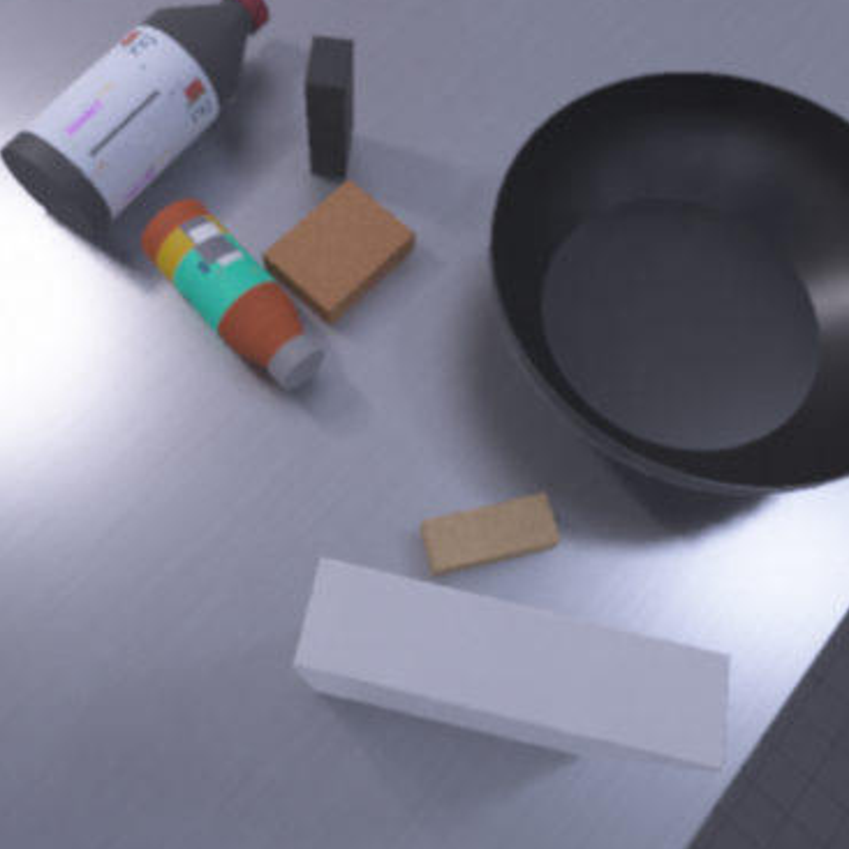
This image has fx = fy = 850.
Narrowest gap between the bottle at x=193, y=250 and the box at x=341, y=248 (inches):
0.3 inches
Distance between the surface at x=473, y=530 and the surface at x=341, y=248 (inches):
7.1 inches
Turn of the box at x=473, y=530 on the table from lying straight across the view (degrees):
14 deg
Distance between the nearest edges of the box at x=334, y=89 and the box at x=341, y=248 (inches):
0.6 inches
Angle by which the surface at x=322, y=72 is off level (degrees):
2 deg
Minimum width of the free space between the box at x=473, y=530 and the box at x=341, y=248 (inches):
5.1 inches
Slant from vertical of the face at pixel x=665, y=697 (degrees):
90 deg
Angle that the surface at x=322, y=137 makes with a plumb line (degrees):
0 deg
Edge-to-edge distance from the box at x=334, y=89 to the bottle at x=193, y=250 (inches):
2.9 inches
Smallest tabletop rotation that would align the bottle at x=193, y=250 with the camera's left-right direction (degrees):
47 deg
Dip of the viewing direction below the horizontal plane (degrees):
70 deg
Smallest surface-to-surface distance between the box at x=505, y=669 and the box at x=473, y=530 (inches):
1.3 inches
